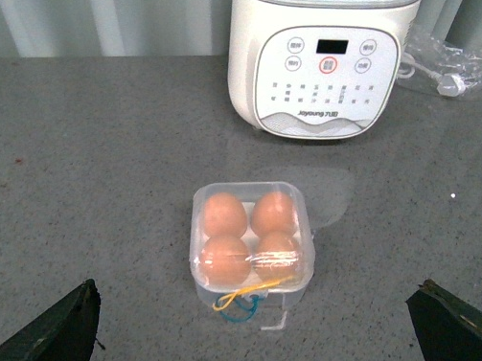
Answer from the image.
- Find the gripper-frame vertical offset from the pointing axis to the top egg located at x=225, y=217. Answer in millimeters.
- Down: 95 mm.
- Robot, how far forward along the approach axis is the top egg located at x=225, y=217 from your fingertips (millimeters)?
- 200 mm.
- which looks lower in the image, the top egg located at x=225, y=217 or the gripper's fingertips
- The gripper's fingertips.
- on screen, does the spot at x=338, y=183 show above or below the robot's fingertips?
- Above.
